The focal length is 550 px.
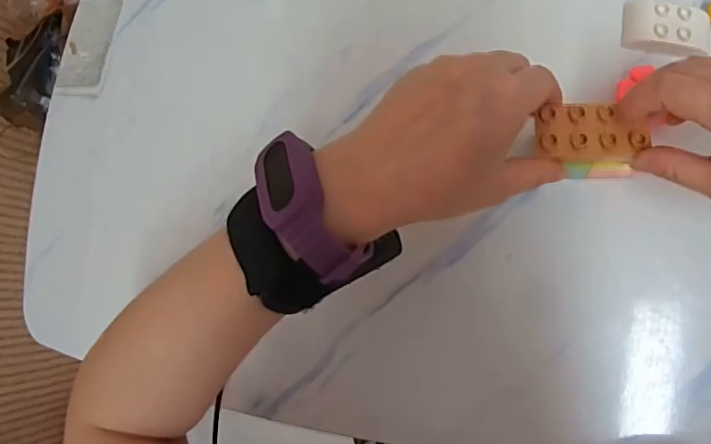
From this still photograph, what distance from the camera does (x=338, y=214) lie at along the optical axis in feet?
0.74

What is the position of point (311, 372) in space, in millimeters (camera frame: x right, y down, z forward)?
(-34, 101, 368)

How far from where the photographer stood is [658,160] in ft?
0.81

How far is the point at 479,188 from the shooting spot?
23.6 centimetres

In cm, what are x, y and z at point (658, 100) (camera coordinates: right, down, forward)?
(14.0, -5.8, 22.6)

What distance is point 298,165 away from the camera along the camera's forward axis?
9.00 inches

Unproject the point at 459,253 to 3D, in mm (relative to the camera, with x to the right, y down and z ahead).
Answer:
(66, 20, 343)

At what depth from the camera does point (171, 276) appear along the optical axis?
0.25 meters

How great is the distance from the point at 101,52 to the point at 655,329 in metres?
0.50

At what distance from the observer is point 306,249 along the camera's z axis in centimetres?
22.0

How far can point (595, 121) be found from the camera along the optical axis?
271mm

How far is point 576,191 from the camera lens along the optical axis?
324 mm

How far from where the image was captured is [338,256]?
22.1 centimetres
